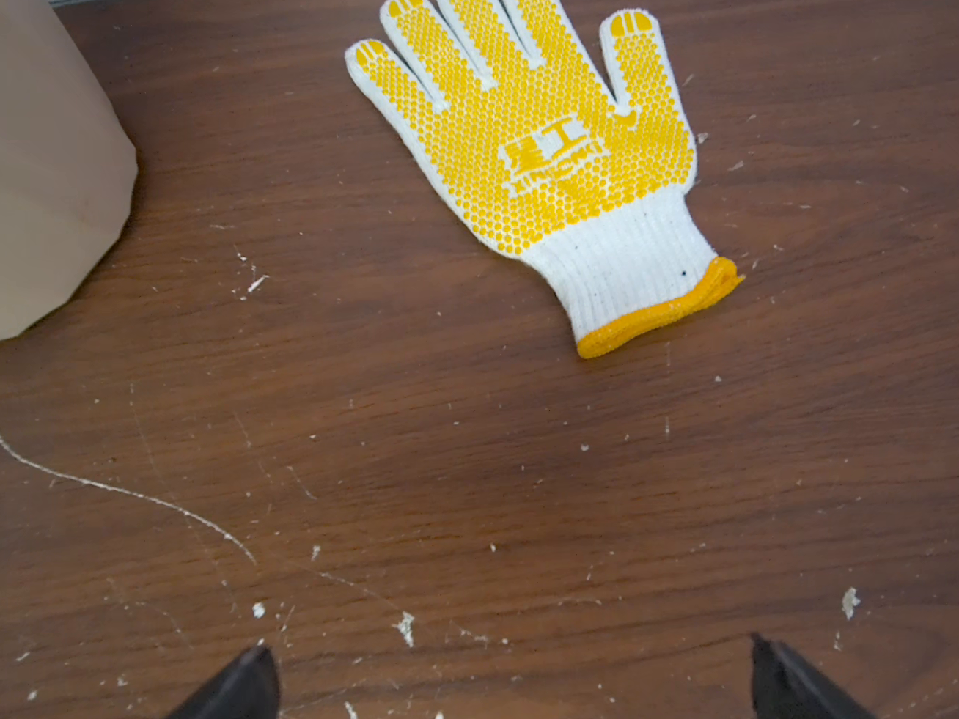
Before approaching the yellow-dotted glove at <533, 127>, how far must I move horizontally and vertically to be lined up?
A) 2 cm right, then 9 cm down
B) 2 cm right, then 9 cm up
=> B) 2 cm right, then 9 cm up
What's the approach distance from the fingertips to the yellow-dotted glove at <533, 127>?
A) 35 cm
B) 21 cm
=> B) 21 cm
